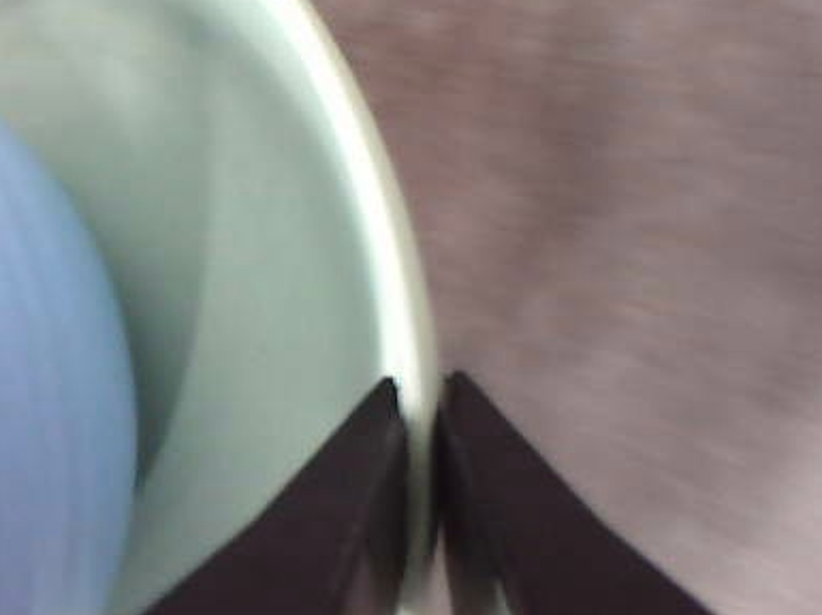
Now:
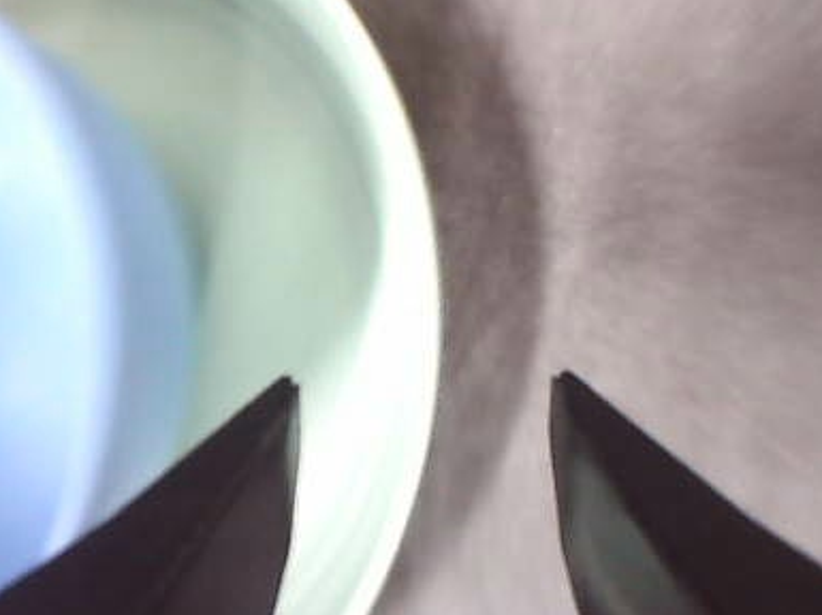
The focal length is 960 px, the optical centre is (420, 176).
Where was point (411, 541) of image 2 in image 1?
hidden
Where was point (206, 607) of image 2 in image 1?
on the gripper
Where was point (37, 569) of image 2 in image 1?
on the gripper
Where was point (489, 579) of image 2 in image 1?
hidden
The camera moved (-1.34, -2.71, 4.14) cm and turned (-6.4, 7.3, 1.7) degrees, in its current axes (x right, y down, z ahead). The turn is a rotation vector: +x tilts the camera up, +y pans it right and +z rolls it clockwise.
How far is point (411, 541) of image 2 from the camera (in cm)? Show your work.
Match in image 1: hidden, so can't triangulate
Depth by eye: about 18.7 cm
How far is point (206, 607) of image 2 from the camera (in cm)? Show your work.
Match in image 1: it moves with the camera, so can't triangulate
Depth by eye: about 8.6 cm
